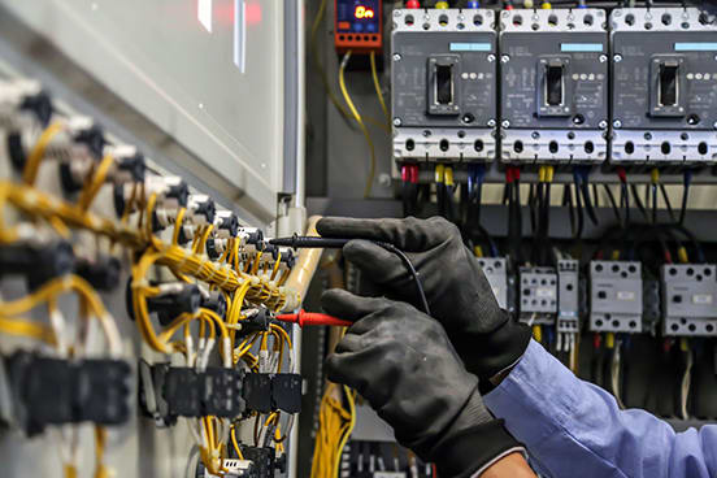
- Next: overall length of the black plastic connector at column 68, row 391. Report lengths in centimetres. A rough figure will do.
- 6 centimetres.
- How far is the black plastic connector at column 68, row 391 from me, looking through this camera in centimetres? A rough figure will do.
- 55 centimetres.
